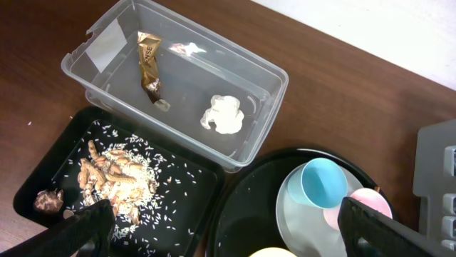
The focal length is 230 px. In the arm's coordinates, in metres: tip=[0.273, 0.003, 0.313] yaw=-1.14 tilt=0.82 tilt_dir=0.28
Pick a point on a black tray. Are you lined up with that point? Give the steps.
Black tray: at (54, 175)
Where the gripper would land if lowered vertically: (196, 212)
Offset right in the picture ≈ -0.236 m
Offset up in the picture ≈ 0.054 m
Picture right, in the arm's axes = (cos(yaw), sin(yaw)) = (cos(-1.14), sin(-1.14)) = (0.418, -0.909)
Picture up, in the arm's axes = (-sin(yaw), cos(yaw)) = (0.909, 0.418)
Move = offset right × picture right + offset up × picture up = -0.236 × (0.418, -0.909) + 0.054 × (0.909, 0.418) = (-0.050, 0.237) m
Target = tip + move = (0.273, 0.003) + (-0.050, 0.237) = (0.223, 0.240) m
Distance to move = √((-0.050)² + 0.237²) = 0.242 m
Lined up (within 0.02 m)? 0.242 ≥ 0.02, so no
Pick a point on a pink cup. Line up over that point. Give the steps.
Pink cup: at (366, 195)
Where the gripper would land if lowered vertically: (196, 212)
Offset right in the picture ≈ 0.259 m
Offset up in the picture ≈ 0.024 m
Picture right, in the arm's axes = (cos(yaw), sin(yaw)) = (cos(-1.14), sin(-1.14)) = (0.418, -0.909)
Picture up, in the arm's axes = (-sin(yaw), cos(yaw)) = (0.909, 0.418)
Move = offset right × picture right + offset up × picture up = 0.259 × (0.418, -0.909) + 0.024 × (0.909, 0.418) = (0.130, -0.225) m
Target = tip + move = (0.273, 0.003) + (0.130, -0.225) = (0.403, -0.222) m
Distance to move = √(0.130² + (-0.225)²) = 0.260 m
Lined up before moving (within 0.02 m)? 0.260 ≥ 0.02, so no
